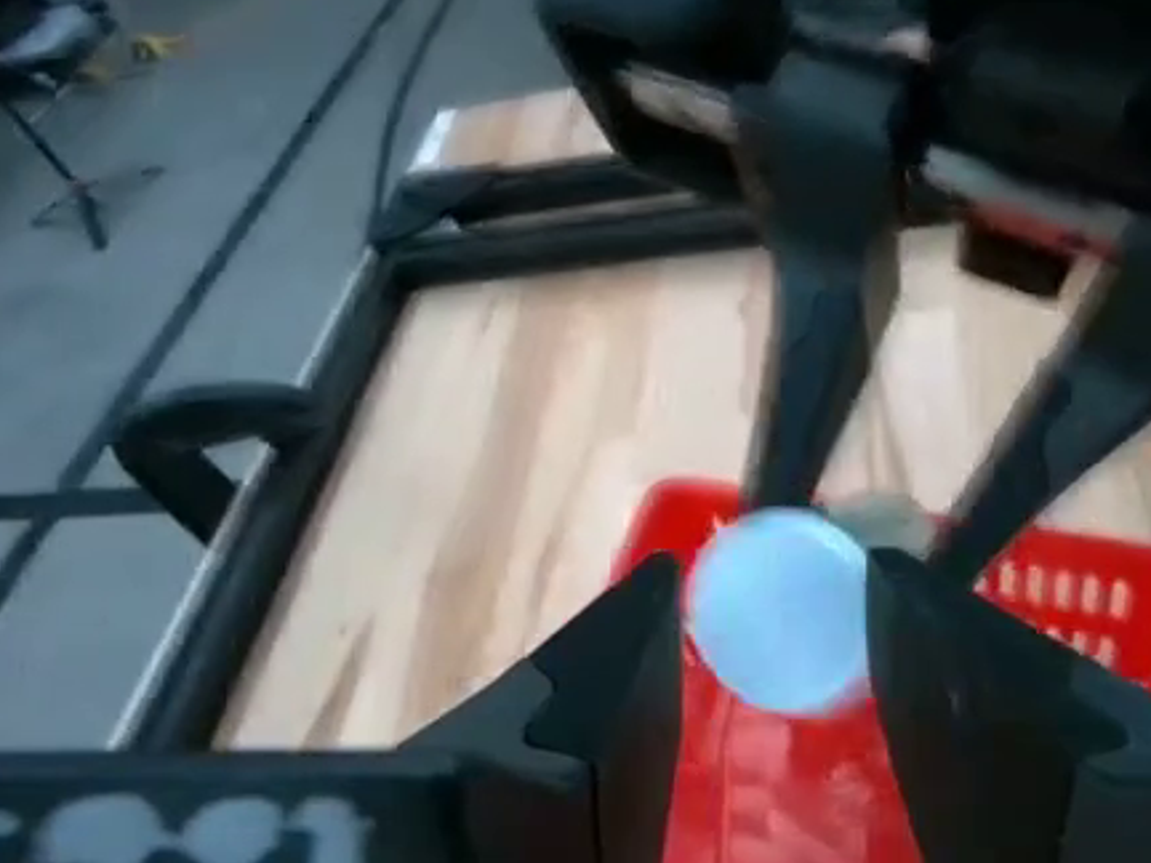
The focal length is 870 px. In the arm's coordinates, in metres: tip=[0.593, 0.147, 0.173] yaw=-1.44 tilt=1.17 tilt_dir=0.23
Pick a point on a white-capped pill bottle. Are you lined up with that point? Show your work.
White-capped pill bottle: at (779, 608)
Spot straight below the gripper: (781, 591)
Error right in the picture ≈ 0.001 m
Error up in the picture ≈ -0.007 m
Picture right, in the arm's axes = (cos(yaw), sin(yaw)) = (cos(-1.44), sin(-1.44)) = (0.130, -0.991)
Picture up, in the arm's axes = (-sin(yaw), cos(yaw)) = (0.991, 0.130)
Move = error right · picture right + error up · picture up = 0.001 · (0.130, -0.991) + (-0.007) · (0.991, 0.130) = (-0.007, -0.002) m
Target = tip + move = (0.593, 0.147) + (-0.007, -0.002) = (0.586, 0.145) m
Distance to move = √((-0.007)² + (-0.002)²) = 0.007 m
Lined up (within 0.02 m)? 0.007 < 0.02, so yes
